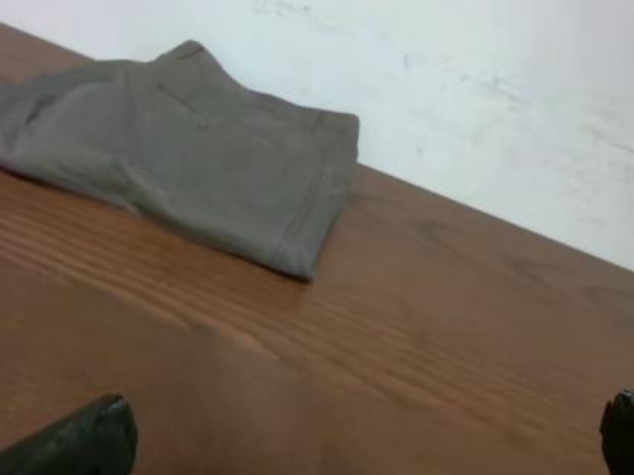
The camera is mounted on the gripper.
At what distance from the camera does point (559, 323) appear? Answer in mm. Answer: 453 mm.
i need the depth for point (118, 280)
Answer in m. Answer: 0.335 m.
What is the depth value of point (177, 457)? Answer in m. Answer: 0.249 m.
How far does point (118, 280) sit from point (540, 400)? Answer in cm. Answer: 31.1 cm.
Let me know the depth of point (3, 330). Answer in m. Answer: 0.281 m.
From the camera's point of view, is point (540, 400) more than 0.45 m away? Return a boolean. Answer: False
